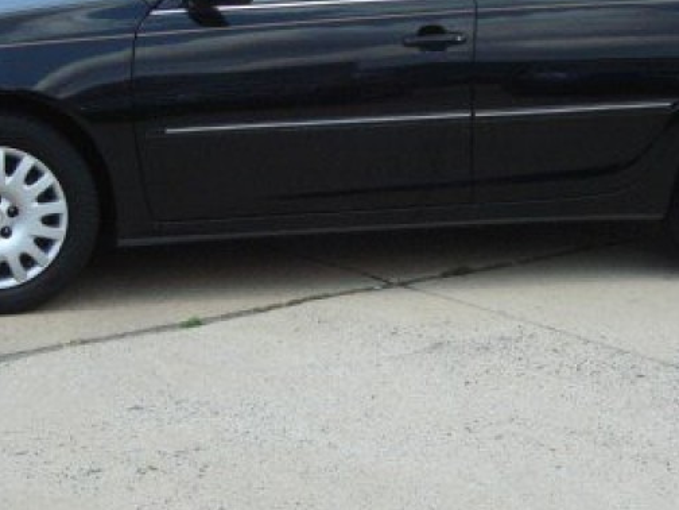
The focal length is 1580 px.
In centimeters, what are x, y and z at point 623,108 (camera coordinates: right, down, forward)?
(110, -57, 613)

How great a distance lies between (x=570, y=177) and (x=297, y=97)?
3.86ft

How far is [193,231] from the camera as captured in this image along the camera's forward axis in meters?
5.76

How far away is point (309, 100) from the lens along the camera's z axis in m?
5.73

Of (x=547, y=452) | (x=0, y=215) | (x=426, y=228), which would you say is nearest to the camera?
(x=547, y=452)

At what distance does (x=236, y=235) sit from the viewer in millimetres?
5806

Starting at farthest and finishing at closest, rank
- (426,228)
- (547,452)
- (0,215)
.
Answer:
(426,228) → (0,215) → (547,452)

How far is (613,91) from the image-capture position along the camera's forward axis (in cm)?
611

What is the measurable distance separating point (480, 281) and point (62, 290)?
5.40ft

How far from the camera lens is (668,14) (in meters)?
6.19

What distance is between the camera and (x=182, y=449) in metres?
4.41

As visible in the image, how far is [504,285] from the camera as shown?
623cm

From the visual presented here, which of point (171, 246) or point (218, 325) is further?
point (171, 246)

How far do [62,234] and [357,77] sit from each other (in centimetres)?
121

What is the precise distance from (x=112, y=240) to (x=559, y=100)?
178 cm

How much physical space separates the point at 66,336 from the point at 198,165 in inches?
30.8

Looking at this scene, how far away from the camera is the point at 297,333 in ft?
18.0

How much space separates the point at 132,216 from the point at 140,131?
1.02ft

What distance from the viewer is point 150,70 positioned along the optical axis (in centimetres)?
558

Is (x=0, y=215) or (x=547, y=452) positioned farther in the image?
(x=0, y=215)

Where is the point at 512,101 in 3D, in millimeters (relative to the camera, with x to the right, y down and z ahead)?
(658, -581, 5996)

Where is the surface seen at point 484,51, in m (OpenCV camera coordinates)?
(0.55, -0.76, 5.94)

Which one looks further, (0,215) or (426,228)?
(426,228)
